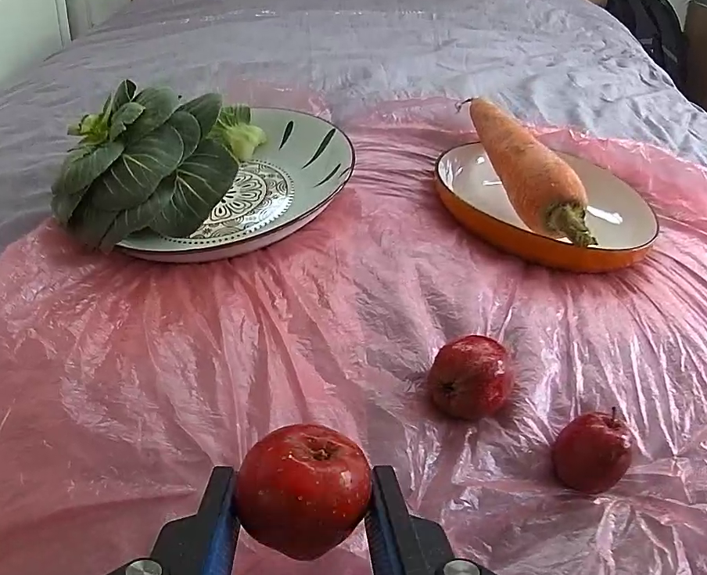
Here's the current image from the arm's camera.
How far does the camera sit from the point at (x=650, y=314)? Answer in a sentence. The point at (x=650, y=314) is at a depth of 24.6 centimetres.
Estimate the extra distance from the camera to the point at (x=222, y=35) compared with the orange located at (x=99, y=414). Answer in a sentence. This image doesn't seem to have an orange in it.
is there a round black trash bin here no
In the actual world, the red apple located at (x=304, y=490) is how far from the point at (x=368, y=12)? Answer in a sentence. As the crow flies, the red apple located at (x=304, y=490) to the point at (x=368, y=12) is 104.2 centimetres.
